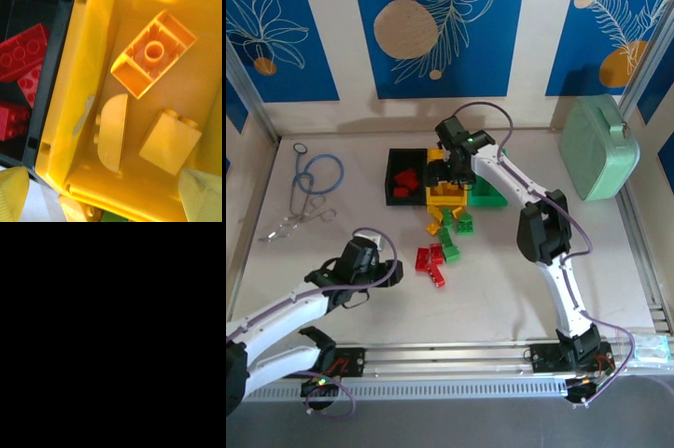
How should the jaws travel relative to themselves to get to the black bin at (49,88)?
Left: 3.3 cm, up: 3.6 cm, forward: 3.3 cm.
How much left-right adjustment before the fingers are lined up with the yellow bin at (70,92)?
Left: 2.0 cm.
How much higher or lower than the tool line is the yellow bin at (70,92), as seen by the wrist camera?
Up: 3.4 cm.
